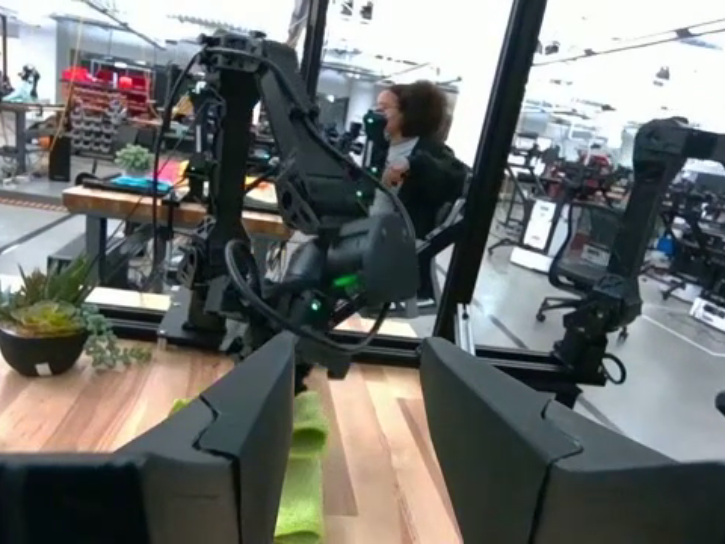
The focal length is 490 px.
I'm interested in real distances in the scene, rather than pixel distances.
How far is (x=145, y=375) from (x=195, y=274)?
0.521ft

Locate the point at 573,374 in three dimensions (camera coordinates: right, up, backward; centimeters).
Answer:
(34.5, -16.9, -83.4)

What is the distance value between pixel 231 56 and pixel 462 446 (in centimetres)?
55.6

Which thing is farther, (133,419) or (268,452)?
(133,419)

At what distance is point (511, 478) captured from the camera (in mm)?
68

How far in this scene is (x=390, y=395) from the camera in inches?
26.80

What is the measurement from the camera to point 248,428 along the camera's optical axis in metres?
0.06

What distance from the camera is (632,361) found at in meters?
3.65

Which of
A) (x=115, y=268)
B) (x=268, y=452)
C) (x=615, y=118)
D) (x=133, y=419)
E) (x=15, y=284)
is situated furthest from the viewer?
(x=615, y=118)

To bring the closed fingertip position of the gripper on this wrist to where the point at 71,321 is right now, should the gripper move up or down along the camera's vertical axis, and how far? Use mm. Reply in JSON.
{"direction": "down", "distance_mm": 39}

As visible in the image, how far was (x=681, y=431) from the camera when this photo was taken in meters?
2.75

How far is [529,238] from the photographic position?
5.19 m

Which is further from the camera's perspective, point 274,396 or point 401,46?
point 401,46

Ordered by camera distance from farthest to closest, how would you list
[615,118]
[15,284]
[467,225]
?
[615,118] > [467,225] > [15,284]

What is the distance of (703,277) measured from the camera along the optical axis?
4.98 metres

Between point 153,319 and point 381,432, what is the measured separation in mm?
391

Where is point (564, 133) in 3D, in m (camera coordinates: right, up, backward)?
(2.035, 1.403, -5.144)

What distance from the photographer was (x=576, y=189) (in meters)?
5.04

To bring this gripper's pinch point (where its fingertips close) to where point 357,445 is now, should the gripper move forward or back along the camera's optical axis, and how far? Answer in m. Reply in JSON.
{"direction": "forward", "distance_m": 0.444}

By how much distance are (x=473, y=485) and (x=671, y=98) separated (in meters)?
5.90

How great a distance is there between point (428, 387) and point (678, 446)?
3062mm

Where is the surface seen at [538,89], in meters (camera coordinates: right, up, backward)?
(1.774, 1.848, -5.124)

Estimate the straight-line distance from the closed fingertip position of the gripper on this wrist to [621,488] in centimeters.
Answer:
6.6

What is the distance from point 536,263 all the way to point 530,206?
0.59 metres

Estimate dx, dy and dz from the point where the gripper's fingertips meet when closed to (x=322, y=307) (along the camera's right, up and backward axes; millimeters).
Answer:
(-37, -11, -321)

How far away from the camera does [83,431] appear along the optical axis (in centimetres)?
48.0
